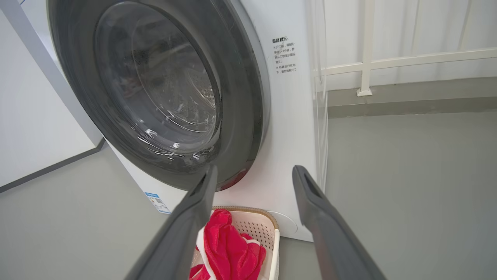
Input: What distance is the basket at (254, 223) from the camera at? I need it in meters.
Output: 0.523
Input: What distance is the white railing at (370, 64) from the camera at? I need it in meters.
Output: 1.016
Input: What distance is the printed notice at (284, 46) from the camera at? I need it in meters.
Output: 0.262
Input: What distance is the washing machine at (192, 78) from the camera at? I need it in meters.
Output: 0.396
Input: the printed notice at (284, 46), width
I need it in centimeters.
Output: 3.0
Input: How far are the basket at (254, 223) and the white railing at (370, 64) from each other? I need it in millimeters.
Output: 1065
